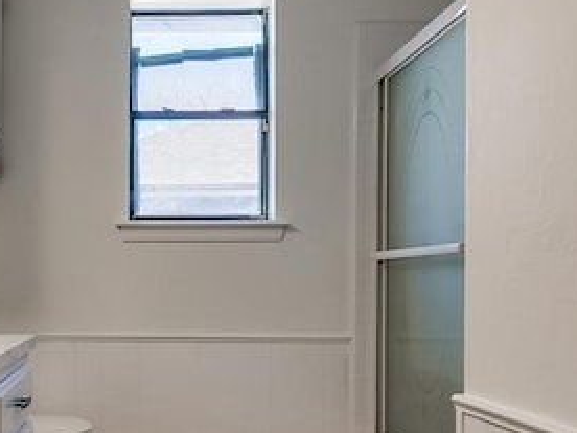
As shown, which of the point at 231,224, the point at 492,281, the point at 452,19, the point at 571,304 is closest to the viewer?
the point at 571,304

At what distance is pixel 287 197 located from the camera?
244 cm

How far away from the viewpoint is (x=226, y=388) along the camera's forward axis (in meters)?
2.30

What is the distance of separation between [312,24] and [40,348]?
1.69 metres

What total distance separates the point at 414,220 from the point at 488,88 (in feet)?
3.58

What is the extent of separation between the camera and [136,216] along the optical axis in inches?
92.2

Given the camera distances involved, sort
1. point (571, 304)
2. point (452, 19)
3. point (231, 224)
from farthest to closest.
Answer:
1. point (231, 224)
2. point (452, 19)
3. point (571, 304)

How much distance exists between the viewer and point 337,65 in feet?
8.31

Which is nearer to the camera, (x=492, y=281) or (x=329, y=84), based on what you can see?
(x=492, y=281)

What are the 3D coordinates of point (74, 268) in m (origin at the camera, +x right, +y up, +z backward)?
(-0.85, -0.21, -2.20)

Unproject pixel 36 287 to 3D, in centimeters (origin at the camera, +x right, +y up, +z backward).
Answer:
(-100, -28, -215)

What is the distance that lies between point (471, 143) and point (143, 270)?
1.44 m

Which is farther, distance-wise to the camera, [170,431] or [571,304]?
[170,431]

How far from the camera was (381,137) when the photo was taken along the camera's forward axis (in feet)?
8.18

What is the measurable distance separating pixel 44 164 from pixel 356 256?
1293 millimetres

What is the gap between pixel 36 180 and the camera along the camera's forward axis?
2.19 m

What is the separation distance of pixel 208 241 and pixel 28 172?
772mm

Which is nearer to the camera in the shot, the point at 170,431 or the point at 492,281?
the point at 492,281

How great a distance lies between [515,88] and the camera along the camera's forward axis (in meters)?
1.07

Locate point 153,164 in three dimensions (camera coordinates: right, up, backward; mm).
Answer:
(-571, 217, -2411)

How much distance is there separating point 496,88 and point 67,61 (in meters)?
1.72

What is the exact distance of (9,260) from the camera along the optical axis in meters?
2.13

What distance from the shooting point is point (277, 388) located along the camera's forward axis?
2348 millimetres
